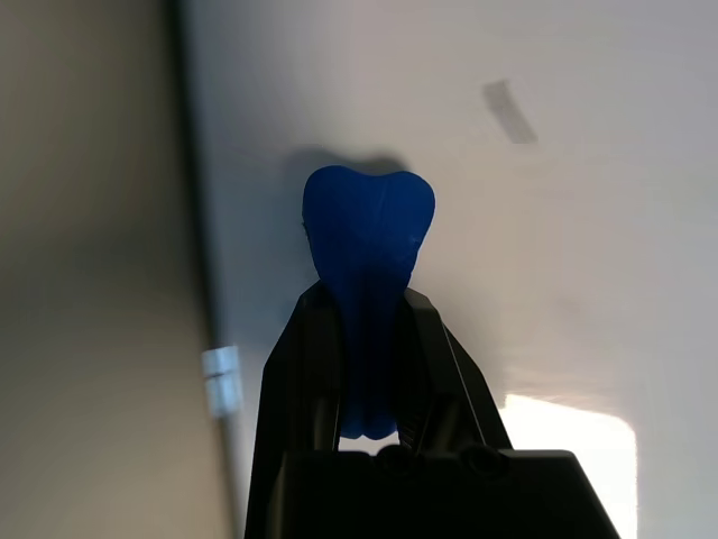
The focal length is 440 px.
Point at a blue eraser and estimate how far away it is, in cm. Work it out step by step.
Position in the image: (367, 221)
Endpoints: (348, 436), (371, 176)
Size in pixels = sqrt((371 - 348)^2 + (436 - 176)^2) = 261 px
Actual size ≈ 7.1 cm
Distance = focal length * actual size / size in pixels = 440 * 7.1 / 261 = 12.0 cm
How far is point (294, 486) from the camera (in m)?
0.060
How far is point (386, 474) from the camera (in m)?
0.062
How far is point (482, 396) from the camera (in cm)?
8.9
